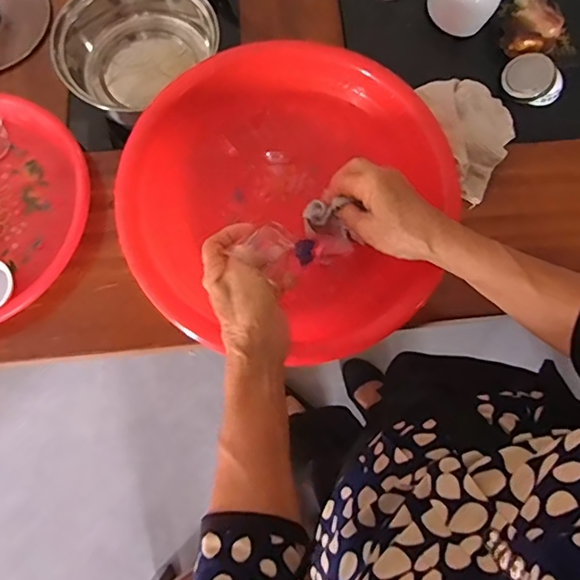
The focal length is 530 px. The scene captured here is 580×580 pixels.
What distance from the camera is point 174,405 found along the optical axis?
1.28 m

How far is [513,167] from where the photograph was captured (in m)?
0.56

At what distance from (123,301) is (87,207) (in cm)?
10.8

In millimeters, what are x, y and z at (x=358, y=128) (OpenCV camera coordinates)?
(72, -170, 535)

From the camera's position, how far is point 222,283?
0.41 meters

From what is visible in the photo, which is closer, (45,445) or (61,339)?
(61,339)

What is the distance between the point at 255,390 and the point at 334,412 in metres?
0.67

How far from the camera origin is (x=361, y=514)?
416mm

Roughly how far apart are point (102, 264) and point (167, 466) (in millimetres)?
818

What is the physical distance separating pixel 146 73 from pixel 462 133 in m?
0.35

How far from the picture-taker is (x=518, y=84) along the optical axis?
579 millimetres

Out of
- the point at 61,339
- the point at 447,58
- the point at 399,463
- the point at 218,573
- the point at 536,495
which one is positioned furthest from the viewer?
the point at 447,58

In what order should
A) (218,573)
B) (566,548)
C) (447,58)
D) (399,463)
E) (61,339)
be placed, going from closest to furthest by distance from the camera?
1. (566,548)
2. (218,573)
3. (399,463)
4. (61,339)
5. (447,58)

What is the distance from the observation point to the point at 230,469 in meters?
0.36

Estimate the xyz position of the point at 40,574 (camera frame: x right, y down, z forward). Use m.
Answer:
(-0.494, 0.552, 1.155)

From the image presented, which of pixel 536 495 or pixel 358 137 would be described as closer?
pixel 536 495

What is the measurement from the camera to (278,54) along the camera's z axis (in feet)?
1.65

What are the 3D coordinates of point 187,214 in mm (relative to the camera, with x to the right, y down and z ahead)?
(-101, -76, 518)

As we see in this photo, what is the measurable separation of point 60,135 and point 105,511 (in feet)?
2.99

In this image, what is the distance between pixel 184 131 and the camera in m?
0.51

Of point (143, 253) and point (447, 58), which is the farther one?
point (447, 58)

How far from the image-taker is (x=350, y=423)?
982mm

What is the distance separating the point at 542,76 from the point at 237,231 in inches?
15.77
